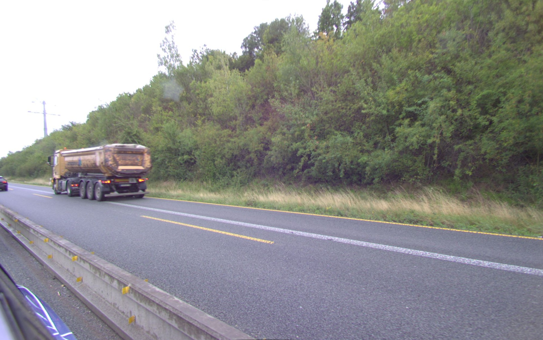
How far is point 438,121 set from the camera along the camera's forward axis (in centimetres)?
949

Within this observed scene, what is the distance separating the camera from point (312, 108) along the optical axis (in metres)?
15.1

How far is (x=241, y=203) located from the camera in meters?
12.8

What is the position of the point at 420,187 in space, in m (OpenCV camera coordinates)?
(6.05, 0.69, 11.11)

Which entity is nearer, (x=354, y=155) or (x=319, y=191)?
(x=354, y=155)

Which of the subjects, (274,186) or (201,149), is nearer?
(274,186)

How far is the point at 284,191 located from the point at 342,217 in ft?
19.5

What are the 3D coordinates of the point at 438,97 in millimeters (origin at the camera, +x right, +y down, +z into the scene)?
(6415, -2620, 10571)

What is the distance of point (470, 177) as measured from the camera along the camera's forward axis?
10.4 metres

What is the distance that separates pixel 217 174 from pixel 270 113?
19.8 feet

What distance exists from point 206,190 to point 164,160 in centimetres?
409

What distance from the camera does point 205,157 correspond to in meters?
19.7

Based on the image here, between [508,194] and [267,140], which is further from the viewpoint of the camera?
[267,140]

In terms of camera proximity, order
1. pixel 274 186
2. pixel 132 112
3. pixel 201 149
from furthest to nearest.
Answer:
1. pixel 132 112
2. pixel 201 149
3. pixel 274 186

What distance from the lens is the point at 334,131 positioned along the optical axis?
14381 millimetres

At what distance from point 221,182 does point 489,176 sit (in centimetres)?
1259

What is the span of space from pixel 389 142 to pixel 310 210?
5.82m

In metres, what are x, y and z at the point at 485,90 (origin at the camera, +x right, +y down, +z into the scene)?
(7.60, -2.65, 9.83)

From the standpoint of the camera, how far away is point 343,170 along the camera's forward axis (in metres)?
12.1

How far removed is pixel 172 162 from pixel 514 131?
20.8m

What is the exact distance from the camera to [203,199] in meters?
14.6

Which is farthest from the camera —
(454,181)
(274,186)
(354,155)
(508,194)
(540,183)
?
(274,186)

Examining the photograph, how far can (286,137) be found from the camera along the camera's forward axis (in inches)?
590
